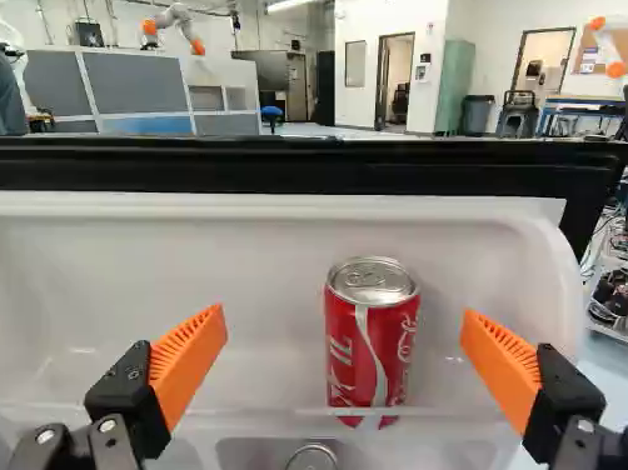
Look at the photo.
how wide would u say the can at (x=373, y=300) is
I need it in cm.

around 5.0cm

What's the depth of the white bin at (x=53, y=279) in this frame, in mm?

around 210mm

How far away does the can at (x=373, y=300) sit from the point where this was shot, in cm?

around 15.7cm

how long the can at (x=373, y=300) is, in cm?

around 9.0cm

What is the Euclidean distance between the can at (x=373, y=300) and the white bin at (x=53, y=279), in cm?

around 22.9cm

